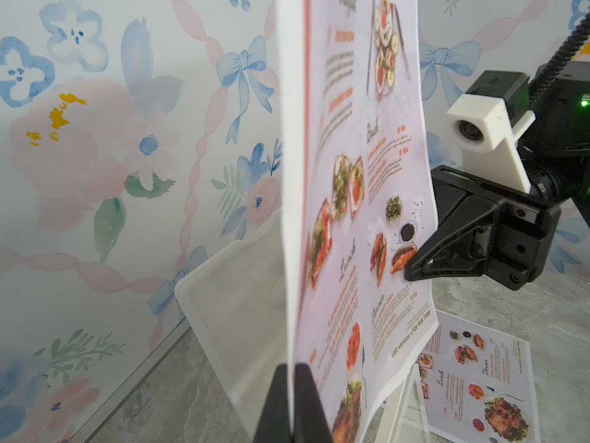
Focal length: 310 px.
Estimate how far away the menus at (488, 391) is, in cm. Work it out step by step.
Real span ≈ 18.3 cm
Edge pixels: (425, 399), (533, 386)
Span in the image = √((533 - 425)² + (399 - 386)²) = 109 px
Depth = focal length × real span / span in the image = 310 × 18.3 / 109 = 52.0 cm
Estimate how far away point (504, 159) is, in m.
0.226
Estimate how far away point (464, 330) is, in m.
0.577
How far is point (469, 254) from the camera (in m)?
0.252
